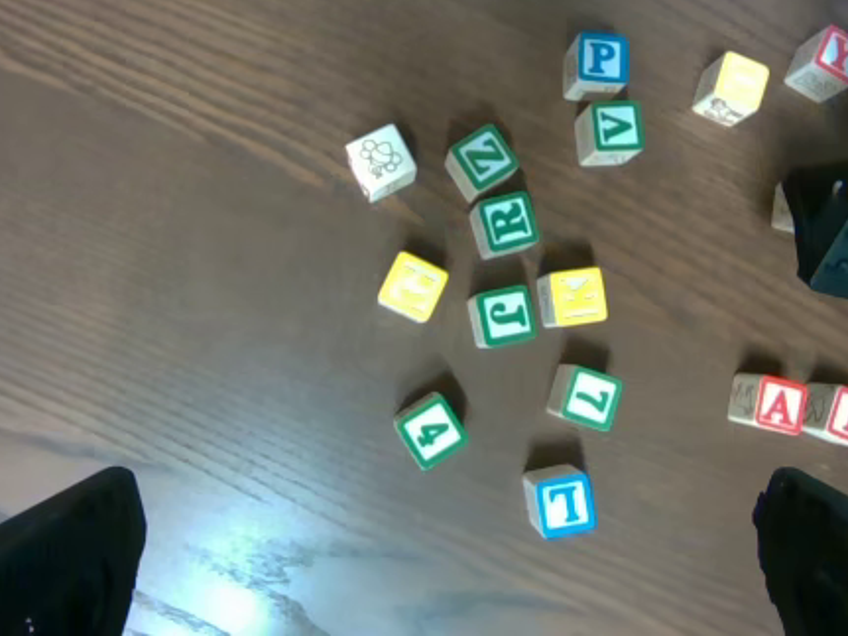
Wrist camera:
**Edge to edge, how wide is the yellow cube at [416, 280]? A rough figure will do.**
30 millimeters.

**i need the depth for the red-edged block at [845, 412]
A rough figure will do.**
371 millimeters.

